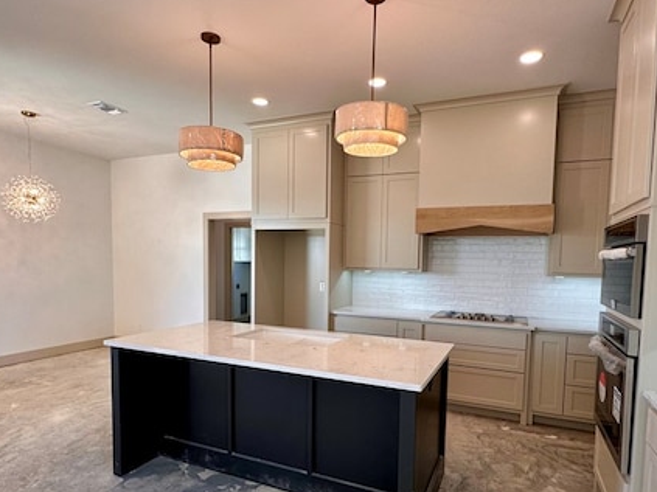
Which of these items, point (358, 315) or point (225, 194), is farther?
point (225, 194)

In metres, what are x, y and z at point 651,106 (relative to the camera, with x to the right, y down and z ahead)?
(1.38, -0.58, 1.72)

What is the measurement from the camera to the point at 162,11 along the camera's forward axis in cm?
262

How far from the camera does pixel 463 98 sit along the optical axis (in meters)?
3.68

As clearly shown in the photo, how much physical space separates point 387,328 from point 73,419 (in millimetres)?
2876

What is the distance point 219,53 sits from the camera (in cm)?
311

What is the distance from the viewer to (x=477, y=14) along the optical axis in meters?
2.48

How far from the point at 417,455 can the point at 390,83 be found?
2801mm

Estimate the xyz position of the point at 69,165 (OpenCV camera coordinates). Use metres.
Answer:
(-3.48, -1.04, 5.91)

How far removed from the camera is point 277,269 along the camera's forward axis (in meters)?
4.92

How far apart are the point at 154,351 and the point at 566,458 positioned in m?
2.91

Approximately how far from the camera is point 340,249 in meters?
4.37

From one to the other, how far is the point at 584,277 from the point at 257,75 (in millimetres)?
3281

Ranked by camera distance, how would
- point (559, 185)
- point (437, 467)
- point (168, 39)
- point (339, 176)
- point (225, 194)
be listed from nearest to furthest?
point (437, 467), point (168, 39), point (559, 185), point (339, 176), point (225, 194)

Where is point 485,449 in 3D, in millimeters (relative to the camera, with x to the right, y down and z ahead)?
(1207, 1563, 2905)

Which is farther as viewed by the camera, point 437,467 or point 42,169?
point 42,169

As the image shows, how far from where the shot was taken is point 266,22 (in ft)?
8.78

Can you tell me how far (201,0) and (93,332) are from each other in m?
5.31

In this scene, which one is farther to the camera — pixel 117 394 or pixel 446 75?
pixel 446 75

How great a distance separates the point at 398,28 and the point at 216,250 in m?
4.00

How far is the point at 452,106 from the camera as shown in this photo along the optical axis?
375 cm

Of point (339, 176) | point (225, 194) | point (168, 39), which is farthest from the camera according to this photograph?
point (225, 194)

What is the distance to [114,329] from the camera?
643 centimetres
